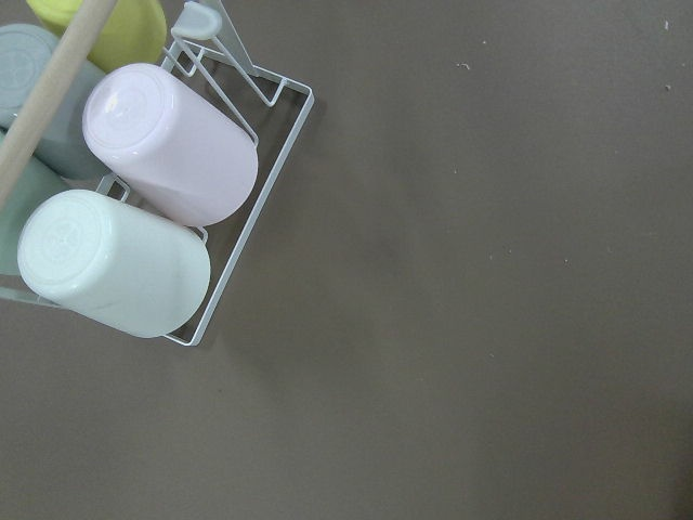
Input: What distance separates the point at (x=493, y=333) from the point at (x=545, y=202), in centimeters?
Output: 11.0 cm
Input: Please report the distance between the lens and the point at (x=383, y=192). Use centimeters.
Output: 40.3 cm
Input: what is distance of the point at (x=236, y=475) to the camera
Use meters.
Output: 0.374 m
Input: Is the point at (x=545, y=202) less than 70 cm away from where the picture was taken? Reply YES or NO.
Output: YES
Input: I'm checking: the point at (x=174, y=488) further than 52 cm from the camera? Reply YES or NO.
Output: NO
